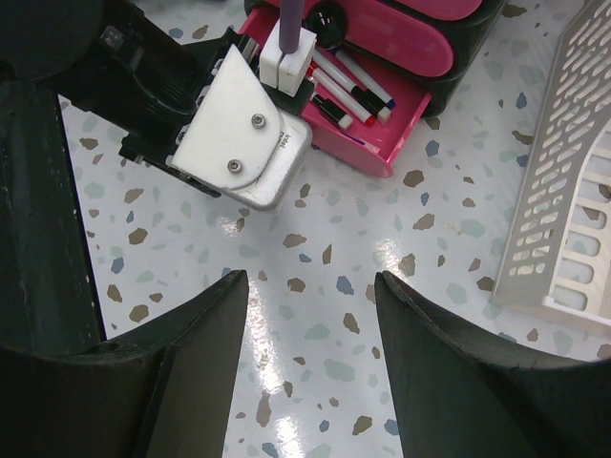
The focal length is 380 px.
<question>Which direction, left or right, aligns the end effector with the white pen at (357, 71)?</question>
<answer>Right</answer>
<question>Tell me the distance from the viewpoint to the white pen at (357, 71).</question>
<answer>Approx. 327mm</answer>
